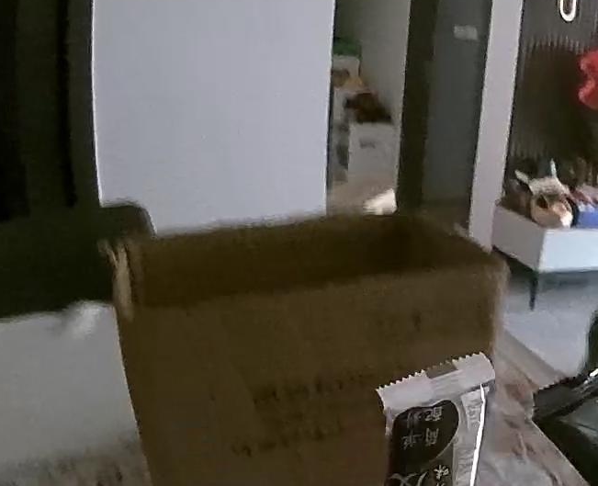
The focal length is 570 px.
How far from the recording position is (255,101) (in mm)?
1422

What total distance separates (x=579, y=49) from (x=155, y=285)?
262.4 centimetres

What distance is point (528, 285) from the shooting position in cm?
241.1

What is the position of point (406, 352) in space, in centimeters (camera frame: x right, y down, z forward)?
(6.3, 6.4, 32.4)

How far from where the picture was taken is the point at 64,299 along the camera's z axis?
693mm

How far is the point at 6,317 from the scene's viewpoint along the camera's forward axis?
2.192ft

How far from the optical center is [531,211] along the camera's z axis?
7.504ft

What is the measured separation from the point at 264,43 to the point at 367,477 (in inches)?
48.50

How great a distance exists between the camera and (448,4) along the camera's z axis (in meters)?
3.12

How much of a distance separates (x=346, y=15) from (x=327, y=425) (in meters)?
4.44

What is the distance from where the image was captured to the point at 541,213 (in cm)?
221.9

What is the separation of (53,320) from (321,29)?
1.05 metres

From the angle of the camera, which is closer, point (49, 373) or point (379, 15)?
point (49, 373)

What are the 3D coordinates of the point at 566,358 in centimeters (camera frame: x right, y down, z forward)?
(100.4, 41.1, 192.9)

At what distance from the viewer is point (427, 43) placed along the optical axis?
133.50 inches

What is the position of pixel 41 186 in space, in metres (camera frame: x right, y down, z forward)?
(-0.722, -0.193, 1.478)

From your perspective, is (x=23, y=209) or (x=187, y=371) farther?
(x=23, y=209)

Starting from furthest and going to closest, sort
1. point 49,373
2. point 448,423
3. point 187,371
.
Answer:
point 49,373 → point 187,371 → point 448,423

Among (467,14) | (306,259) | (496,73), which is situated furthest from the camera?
(467,14)

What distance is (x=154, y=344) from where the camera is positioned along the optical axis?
0.925ft

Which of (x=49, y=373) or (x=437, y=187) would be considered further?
(x=437, y=187)

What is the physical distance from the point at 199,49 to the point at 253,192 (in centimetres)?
40.8
